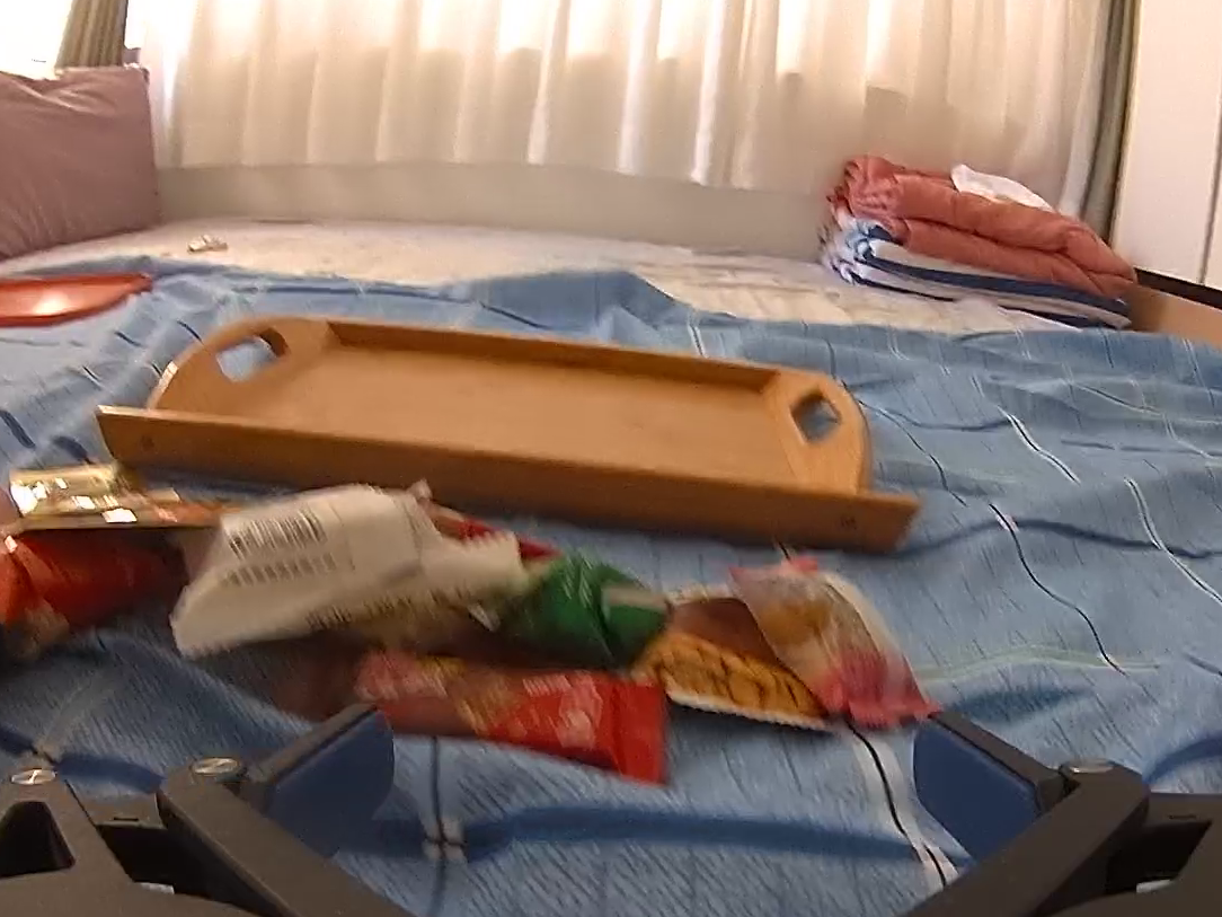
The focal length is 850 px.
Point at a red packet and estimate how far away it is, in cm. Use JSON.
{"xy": [550, 712], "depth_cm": 19.3}
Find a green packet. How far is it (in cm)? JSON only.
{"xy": [584, 610], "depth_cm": 22.7}
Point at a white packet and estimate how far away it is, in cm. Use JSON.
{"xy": [325, 560], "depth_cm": 20.2}
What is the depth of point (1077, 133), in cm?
164.0
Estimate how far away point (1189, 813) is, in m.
0.073
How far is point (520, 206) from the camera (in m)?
1.692
